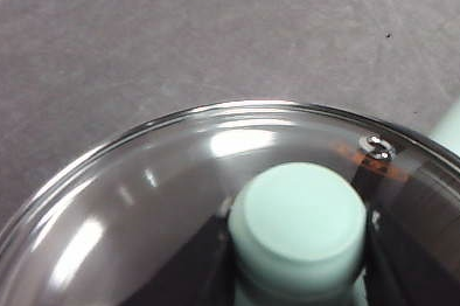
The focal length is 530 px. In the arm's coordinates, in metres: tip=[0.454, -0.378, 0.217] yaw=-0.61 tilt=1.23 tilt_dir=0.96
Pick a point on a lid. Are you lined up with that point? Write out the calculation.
Lid: at (116, 215)
Going straight down, the gripper lands at: (303, 221)
Gap right in the image ≈ -0.057 m
Gap up in the image ≈ 0.026 m
Image right, in the arm's axes = (cos(yaw), sin(yaw)) = (cos(-0.61), sin(-0.61)) = (0.820, -0.573)
Image up, in the arm's axes = (-sin(yaw), cos(yaw)) = (0.573, 0.820)
Move = gap right × image right + gap up × image up = -0.057 × (0.820, -0.573) + 0.026 × (0.573, 0.820) = (-0.032, 0.054) m
Target = tip + move = (0.454, -0.378) + (-0.032, 0.054) = (0.422, -0.324) m
Length of the move = √((-0.032)² + 0.054²) = 0.063 m
Lined up (within 0.02 m)? 0.063 ≥ 0.02, so no
